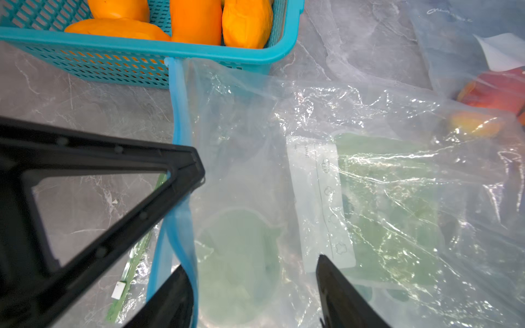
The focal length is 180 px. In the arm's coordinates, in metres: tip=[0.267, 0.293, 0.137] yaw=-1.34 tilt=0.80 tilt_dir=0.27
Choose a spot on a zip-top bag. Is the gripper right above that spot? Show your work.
Zip-top bag: pixel (250, 159)
Where the gripper would land: (262, 245)
Gap right in the image: about -0.016 m
Gap up in the image: about 0.097 m
Image right, in the arm's axes = (cos(yaw), sin(yaw)) = (cos(-1.34), sin(-1.34)) = (0.229, -0.973)
Image up, in the arm's axes = (-sin(yaw), cos(yaw)) = (0.973, 0.229)
Move = gap right * image right + gap up * image up = -0.016 * (0.229, -0.973) + 0.097 * (0.973, 0.229) = (0.091, 0.038) m
New position = tip + move = (0.267, 0.293) + (0.091, 0.038) = (0.358, 0.331) m
Length of the move = sqrt(0.091^2 + 0.038^2) = 0.099 m
Lined up (within 0.02 m)? 0.099 >= 0.02, so no
